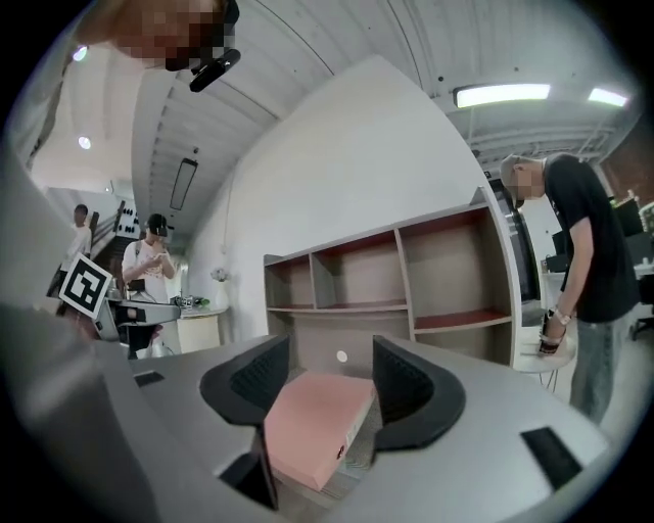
> does the spot at (341, 165) exceed 300 millimetres in distance from the camera
(yes/no)
yes
> Tell me which of the spot at (314, 322) and the spot at (308, 210) is more distant from the lens.
the spot at (308, 210)
> how much deeper in the frame is the spot at (307, 144) than the spot at (265, 395)
813 millimetres
> Give me the direct distance from the spot at (308, 210) to the spot at (265, 395).
806 millimetres
> For this image, determine the depth of the spot at (295, 346).
744 millimetres
> Report the depth value at the spot at (255, 265).
1051 millimetres
